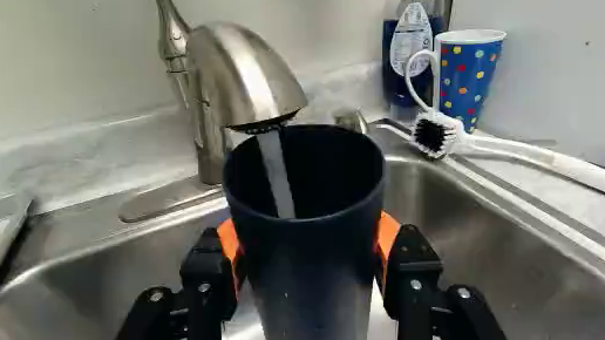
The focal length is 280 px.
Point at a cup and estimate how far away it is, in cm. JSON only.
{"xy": [464, 59], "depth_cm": 37.3}
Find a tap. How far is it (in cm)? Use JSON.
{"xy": [232, 82], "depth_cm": 14.4}
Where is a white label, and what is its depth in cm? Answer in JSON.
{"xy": [412, 35], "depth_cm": 43.2}
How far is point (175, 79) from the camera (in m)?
0.302
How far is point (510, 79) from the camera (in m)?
0.399
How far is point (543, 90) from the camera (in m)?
0.364
